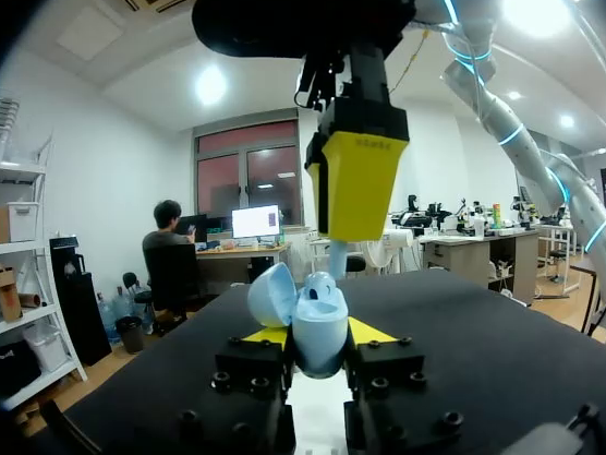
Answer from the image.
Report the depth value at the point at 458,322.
The camera is 28.4 centimeters from the point at 458,322.
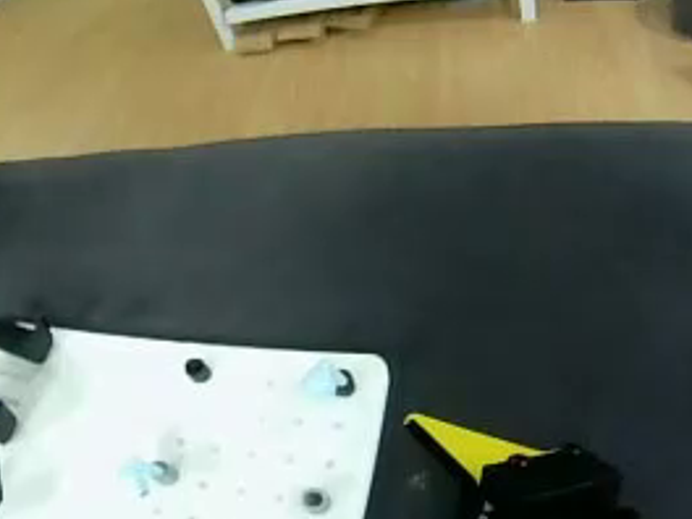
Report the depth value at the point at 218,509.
The camera is 24.7 centimeters from the point at 218,509.
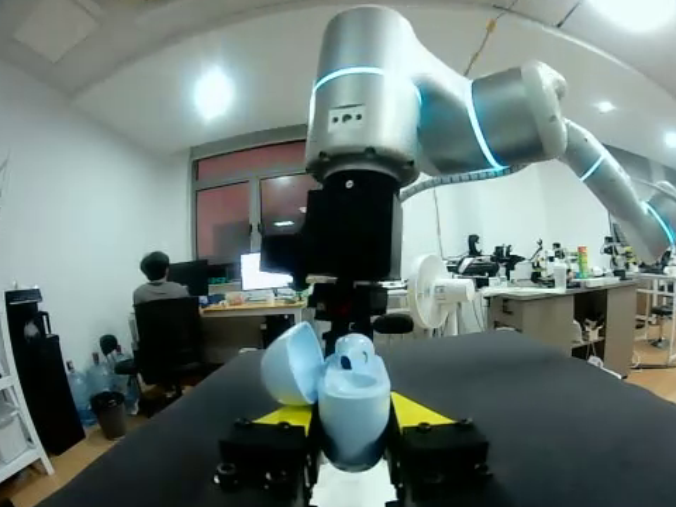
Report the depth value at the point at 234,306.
The camera is 210.5 centimeters from the point at 234,306.
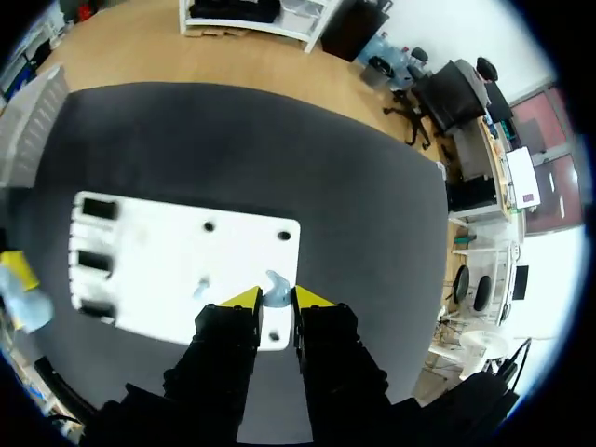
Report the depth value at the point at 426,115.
The camera is 118.2 centimeters from the point at 426,115.
